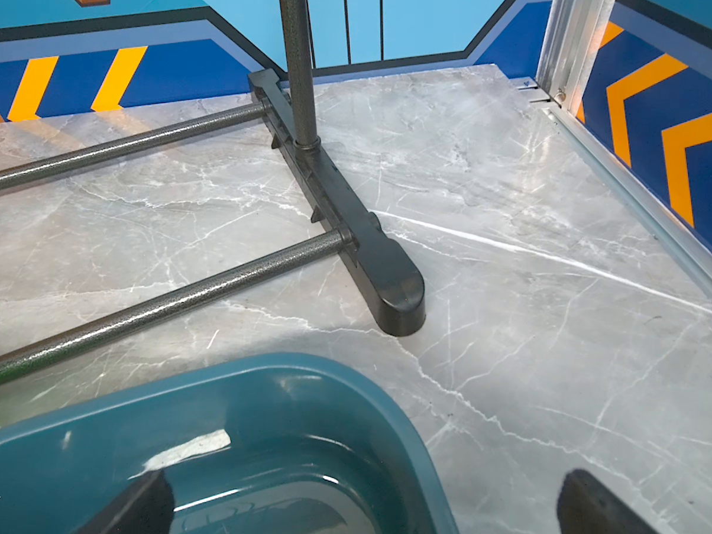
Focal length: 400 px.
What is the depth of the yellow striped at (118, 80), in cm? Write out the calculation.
Actual size ~ 7.2 cm
Edge pixels: (104, 111), (134, 47)
Size in pixels = sqrt((134 - 104)**2 + (111 - 47)**2) = 71 px
Depth = focal length * actual size / size in pixels = 400 * 7.2 / 71 = 40.6 cm
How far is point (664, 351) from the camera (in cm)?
20.6
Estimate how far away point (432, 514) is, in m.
0.10
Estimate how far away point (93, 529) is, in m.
0.07
